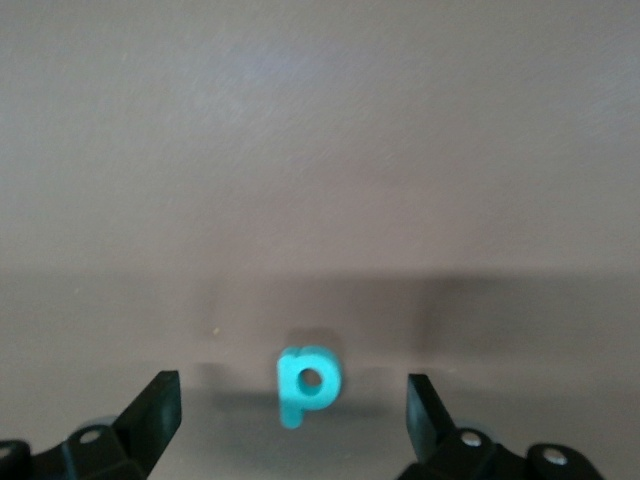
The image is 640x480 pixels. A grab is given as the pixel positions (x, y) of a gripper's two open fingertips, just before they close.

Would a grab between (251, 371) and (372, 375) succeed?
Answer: Yes

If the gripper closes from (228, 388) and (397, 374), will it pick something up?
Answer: Yes

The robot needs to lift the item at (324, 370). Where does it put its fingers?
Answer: [[258, 384], [367, 387]]

